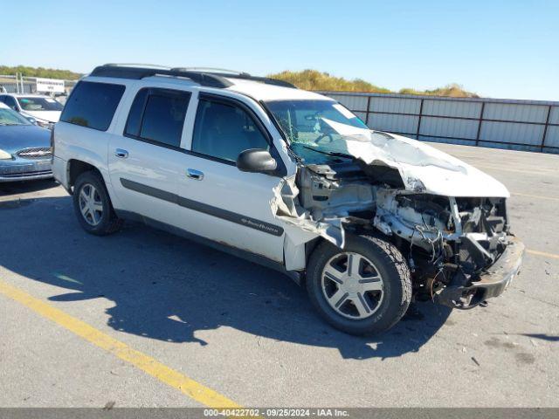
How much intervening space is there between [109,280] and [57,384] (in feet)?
5.26

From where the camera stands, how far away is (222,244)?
14.5 ft

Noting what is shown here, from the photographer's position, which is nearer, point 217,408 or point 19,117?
point 217,408

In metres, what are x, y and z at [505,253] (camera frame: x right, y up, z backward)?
(1.84, -0.36, -3.86)

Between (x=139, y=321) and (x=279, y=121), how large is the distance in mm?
2014

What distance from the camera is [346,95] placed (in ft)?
92.2

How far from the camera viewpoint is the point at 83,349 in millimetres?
3344

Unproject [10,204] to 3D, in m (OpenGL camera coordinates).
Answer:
(-4.08, 0.07, -7.18)

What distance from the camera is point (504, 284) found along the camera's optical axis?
350 centimetres

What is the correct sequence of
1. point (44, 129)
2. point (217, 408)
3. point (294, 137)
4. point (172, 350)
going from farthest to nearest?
point (44, 129), point (294, 137), point (172, 350), point (217, 408)

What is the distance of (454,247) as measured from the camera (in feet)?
11.5

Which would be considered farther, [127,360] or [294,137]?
[294,137]

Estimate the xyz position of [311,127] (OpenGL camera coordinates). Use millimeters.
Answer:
(299, 773, -4445)

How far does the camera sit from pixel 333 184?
12.3ft

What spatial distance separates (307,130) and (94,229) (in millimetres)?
2950

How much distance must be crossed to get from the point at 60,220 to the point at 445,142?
21940 mm

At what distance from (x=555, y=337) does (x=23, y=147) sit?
7992 mm

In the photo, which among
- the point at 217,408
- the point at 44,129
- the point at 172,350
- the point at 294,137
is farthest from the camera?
the point at 44,129

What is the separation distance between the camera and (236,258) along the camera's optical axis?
520 centimetres

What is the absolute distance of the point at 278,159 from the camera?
387 cm

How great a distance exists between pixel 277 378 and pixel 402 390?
2.64ft

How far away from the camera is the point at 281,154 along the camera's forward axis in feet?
12.7

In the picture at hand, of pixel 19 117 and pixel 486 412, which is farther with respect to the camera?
pixel 19 117
